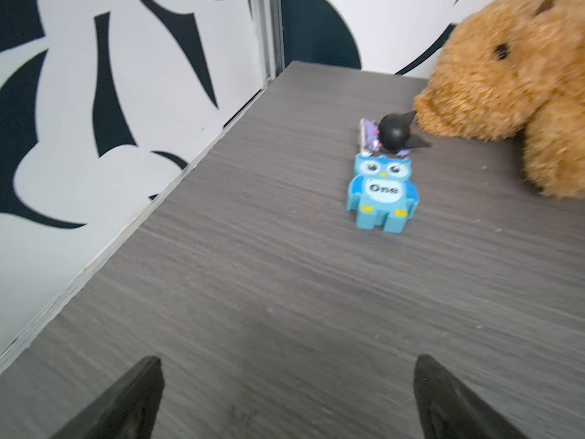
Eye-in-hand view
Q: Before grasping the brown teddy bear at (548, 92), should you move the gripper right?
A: yes
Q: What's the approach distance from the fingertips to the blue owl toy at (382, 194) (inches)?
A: Roughly 5.5 in ahead of the tips.
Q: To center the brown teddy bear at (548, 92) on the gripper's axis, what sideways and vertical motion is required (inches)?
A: Shift 8.9 in to the right and 3.2 in up.
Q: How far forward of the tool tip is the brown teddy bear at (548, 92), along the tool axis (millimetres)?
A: It's 181 mm.
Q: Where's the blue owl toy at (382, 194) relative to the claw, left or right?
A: Right, no doubt.
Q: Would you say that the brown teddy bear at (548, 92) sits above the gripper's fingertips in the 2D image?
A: Yes.
